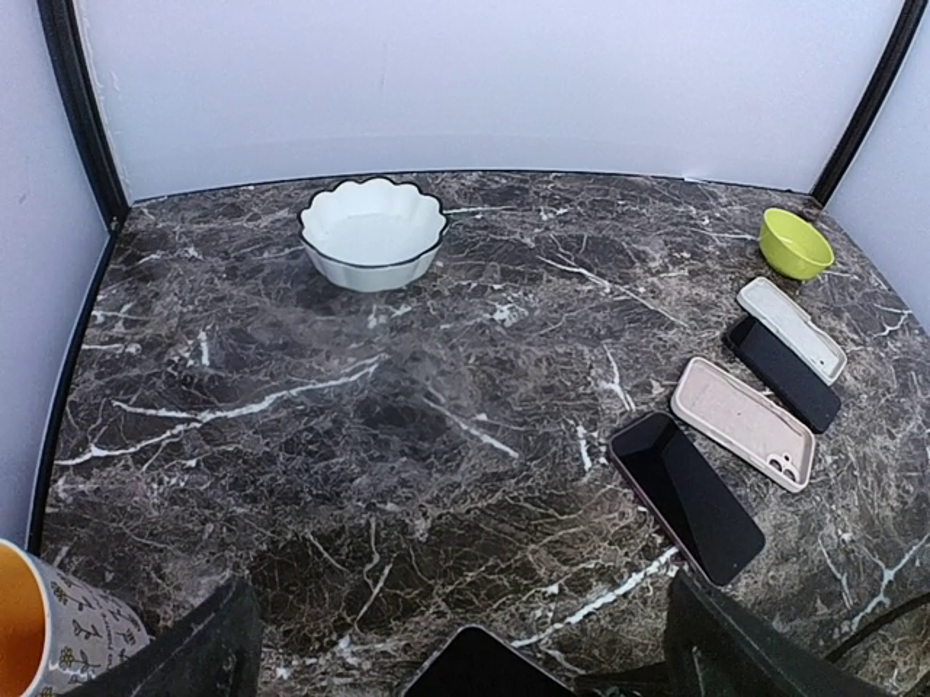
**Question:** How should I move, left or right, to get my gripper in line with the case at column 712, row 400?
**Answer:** Right

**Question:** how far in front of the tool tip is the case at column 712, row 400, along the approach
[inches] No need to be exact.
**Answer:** 12 in

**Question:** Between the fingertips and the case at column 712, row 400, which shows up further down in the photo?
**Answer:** The fingertips

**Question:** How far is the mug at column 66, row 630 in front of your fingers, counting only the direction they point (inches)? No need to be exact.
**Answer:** 1 in

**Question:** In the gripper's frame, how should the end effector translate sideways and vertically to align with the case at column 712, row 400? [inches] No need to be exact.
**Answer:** Right: 9 in / down: 5 in

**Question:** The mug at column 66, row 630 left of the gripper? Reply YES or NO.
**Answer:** YES

